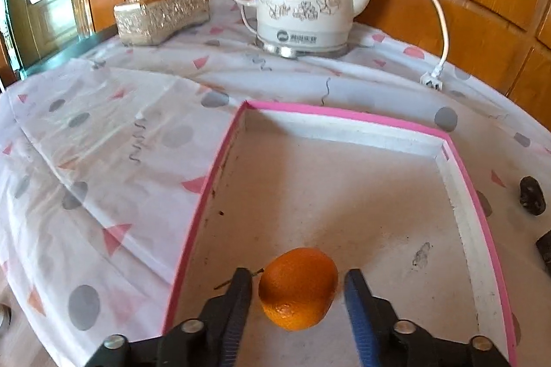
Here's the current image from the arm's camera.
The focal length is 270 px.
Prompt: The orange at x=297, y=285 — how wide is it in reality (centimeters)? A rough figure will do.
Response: roughly 3 centimeters

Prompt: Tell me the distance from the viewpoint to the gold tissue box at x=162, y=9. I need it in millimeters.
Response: I'd say 328 millimeters.

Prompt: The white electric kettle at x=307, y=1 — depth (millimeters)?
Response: Looks like 273 millimeters.

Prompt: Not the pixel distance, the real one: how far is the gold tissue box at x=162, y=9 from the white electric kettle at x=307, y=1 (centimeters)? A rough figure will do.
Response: I'd say 26 centimeters.

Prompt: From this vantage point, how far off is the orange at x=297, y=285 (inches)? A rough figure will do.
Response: I'd say 4 inches.

